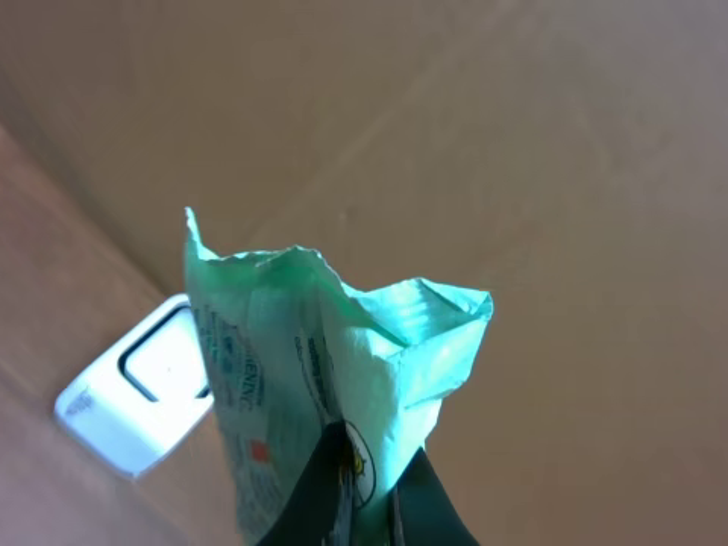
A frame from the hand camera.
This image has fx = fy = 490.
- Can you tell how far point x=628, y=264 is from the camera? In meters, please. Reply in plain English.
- Looking through the camera, point x=628, y=264 is about 0.367 m away.
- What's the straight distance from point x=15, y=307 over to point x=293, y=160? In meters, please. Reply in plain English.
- A straight line from point x=15, y=307 to point x=293, y=160 would be 0.260 m long.
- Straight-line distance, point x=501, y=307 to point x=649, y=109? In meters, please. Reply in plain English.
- Point x=501, y=307 and point x=649, y=109 sit about 0.183 m from each other.
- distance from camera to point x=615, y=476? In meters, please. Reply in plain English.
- Judging by eye, point x=615, y=476 is 0.431 m from the camera.
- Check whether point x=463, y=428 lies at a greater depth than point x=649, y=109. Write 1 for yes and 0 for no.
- 1
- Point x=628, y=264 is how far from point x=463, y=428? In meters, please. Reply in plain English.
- distance from point x=463, y=428 to point x=628, y=264 is roughly 0.215 m
